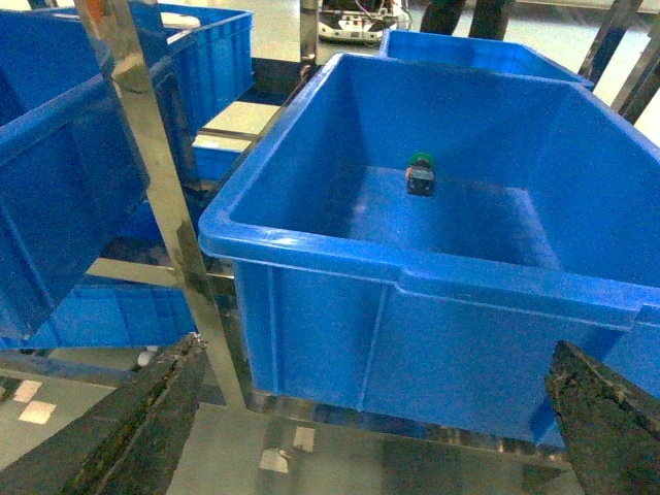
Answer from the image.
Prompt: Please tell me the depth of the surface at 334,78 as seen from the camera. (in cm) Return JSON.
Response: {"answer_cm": 53.9}

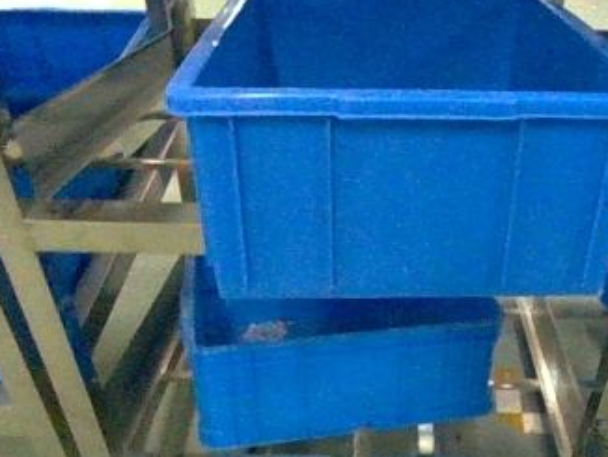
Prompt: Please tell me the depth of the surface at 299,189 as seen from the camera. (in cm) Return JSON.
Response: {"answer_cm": 55.6}

